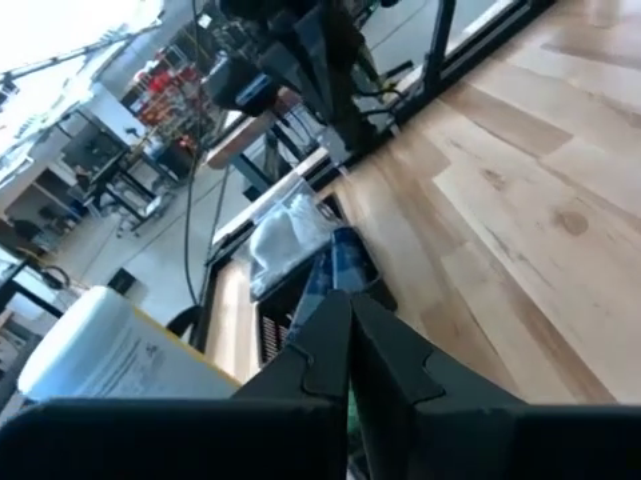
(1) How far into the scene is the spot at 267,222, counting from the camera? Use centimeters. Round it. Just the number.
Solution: 53
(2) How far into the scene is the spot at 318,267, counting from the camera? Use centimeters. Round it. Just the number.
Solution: 48
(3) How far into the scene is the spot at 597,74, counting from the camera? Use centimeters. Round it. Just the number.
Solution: 48
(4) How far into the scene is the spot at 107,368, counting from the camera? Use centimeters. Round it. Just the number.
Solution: 34
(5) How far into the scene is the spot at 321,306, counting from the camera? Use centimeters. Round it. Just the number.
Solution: 9
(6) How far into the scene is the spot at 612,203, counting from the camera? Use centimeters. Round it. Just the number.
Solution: 35
